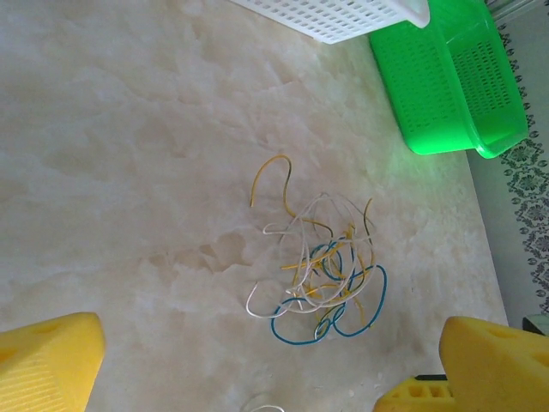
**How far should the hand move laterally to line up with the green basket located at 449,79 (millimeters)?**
Right 207 millimeters.

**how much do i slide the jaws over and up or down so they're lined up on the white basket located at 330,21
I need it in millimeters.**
Right 60 millimeters, up 93 millimeters.

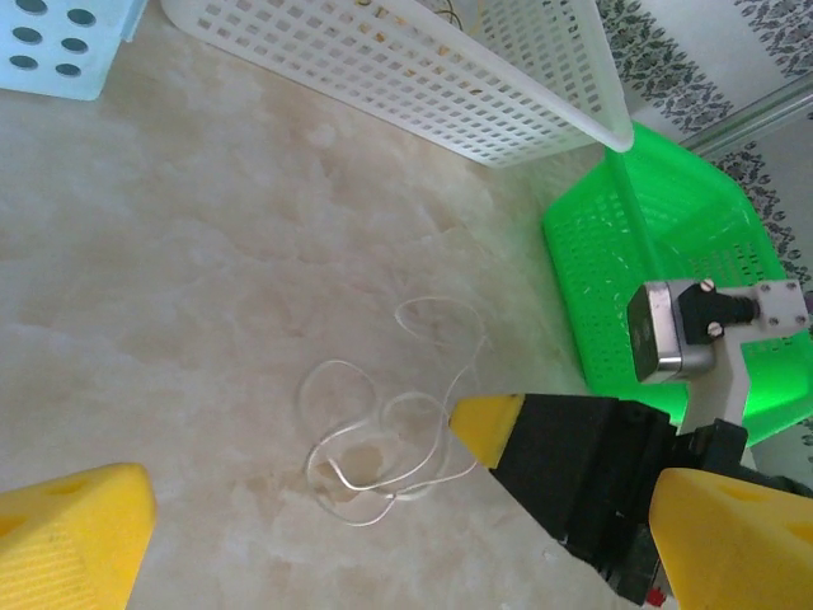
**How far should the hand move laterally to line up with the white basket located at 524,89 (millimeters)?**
Right 69 millimeters.

